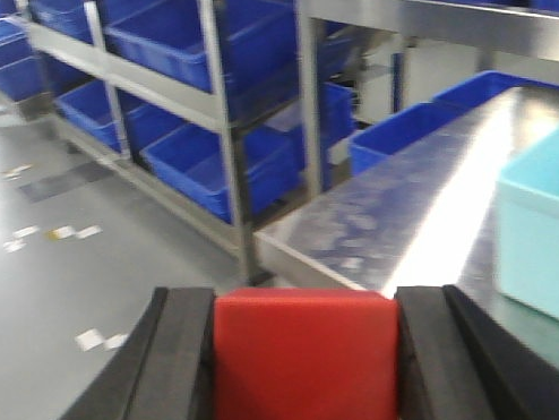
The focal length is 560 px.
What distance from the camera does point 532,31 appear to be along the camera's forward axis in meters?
0.752

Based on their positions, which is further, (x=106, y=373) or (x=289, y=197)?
(x=289, y=197)

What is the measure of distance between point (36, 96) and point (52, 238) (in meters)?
0.860

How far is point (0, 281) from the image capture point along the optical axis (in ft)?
5.757

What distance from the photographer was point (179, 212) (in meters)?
1.821

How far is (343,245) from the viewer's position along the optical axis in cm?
49.0

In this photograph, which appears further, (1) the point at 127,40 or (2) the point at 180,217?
(2) the point at 180,217

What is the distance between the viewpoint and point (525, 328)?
388 mm

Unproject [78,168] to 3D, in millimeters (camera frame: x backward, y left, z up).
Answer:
(-2357, 829, 176)

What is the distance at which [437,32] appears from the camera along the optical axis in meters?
0.852

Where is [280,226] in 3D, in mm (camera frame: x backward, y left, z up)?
(-533, -1, -16)

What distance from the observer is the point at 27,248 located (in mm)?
1895

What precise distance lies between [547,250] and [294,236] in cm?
21.7

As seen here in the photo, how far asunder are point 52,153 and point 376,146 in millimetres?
1699

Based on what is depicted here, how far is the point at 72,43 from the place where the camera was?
194.0 cm

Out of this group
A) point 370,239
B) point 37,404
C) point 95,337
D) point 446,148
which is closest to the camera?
point 370,239

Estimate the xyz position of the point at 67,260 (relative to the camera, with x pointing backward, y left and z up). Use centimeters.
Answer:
(-182.0, 66.7, -15.8)

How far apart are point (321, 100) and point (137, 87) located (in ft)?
2.432

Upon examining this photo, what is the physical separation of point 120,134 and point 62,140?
70.1 cm

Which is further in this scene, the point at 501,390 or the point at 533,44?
the point at 533,44

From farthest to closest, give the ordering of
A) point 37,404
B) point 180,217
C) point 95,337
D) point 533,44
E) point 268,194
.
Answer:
point 180,217 → point 268,194 → point 95,337 → point 37,404 → point 533,44

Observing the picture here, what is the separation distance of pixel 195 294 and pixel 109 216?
199.9 cm

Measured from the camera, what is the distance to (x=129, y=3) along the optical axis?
1.933 metres
